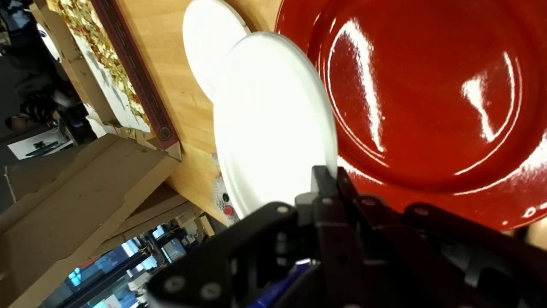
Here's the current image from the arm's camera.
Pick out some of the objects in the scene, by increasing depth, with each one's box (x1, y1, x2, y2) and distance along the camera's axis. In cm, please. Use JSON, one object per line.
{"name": "red plate", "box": [276, 0, 547, 230], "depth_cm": 24.0}
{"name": "pizza", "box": [47, 0, 149, 123], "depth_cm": 69.5}

